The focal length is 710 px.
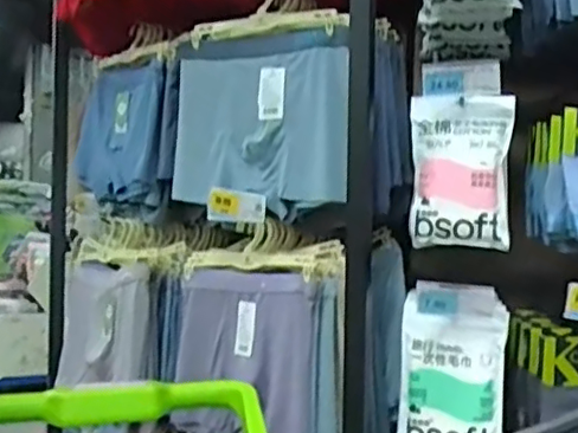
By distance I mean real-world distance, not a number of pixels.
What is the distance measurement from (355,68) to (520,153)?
0.357 m

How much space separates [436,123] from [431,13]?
0.570 ft

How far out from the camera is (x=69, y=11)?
1.476 meters

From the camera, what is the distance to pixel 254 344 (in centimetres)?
109.3

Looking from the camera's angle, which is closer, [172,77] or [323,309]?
[323,309]

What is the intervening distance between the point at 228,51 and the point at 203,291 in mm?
416

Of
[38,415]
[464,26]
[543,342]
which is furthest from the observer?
[464,26]

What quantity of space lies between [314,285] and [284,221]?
0.409 feet

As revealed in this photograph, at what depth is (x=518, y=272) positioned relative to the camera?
49.64 inches

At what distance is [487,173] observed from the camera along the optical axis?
964mm

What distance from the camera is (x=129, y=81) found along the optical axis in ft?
4.952

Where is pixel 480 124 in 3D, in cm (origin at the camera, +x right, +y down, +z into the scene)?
(27.4, -13.2, 100.0)

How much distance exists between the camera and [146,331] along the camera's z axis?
1280 mm

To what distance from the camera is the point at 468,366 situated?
38.55 inches

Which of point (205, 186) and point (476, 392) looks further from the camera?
point (205, 186)

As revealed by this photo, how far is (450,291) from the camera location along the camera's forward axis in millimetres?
941

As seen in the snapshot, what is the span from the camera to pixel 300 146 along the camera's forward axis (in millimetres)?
1105

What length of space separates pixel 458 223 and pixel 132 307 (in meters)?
0.657

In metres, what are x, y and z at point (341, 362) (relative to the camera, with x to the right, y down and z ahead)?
(0.078, 0.217, 1.046)

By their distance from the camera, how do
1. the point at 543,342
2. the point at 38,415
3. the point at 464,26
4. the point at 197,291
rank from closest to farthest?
the point at 38,415 → the point at 543,342 → the point at 464,26 → the point at 197,291

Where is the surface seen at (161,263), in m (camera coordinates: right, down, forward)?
(-0.233, 0.085, 1.302)

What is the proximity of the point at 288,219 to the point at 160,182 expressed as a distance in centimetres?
38.2

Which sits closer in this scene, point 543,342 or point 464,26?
point 543,342
